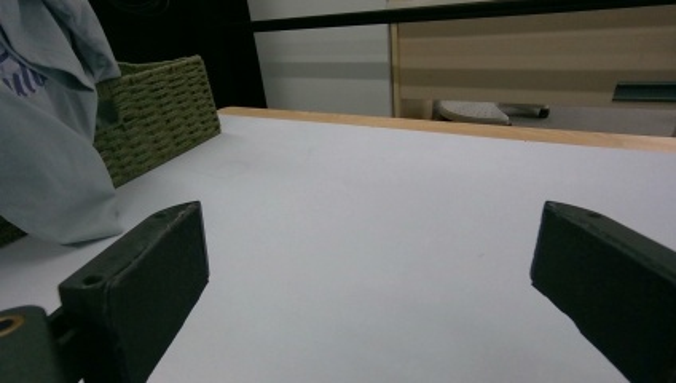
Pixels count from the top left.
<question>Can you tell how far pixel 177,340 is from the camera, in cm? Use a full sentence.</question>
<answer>The distance between the lens and pixel 177,340 is 22.3 cm.</answer>
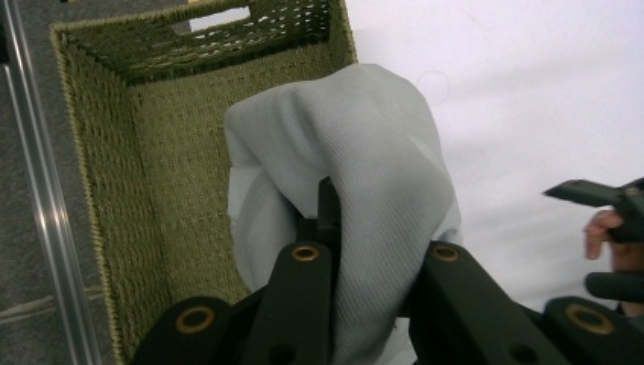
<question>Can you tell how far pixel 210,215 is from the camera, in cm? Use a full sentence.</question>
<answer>The distance between the lens and pixel 210,215 is 39.4 cm.</answer>
